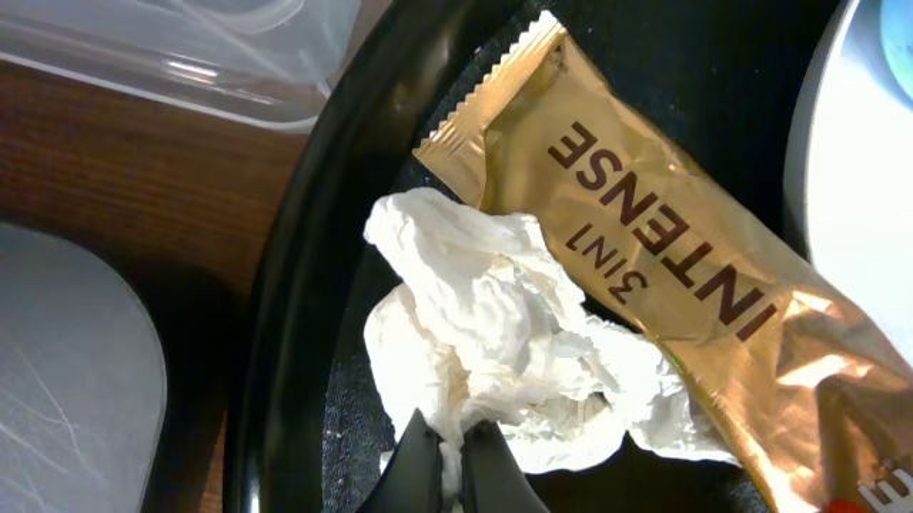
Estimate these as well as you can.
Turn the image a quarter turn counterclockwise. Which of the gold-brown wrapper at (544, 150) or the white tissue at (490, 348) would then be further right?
the white tissue
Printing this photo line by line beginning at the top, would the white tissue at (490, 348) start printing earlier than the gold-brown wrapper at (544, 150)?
no
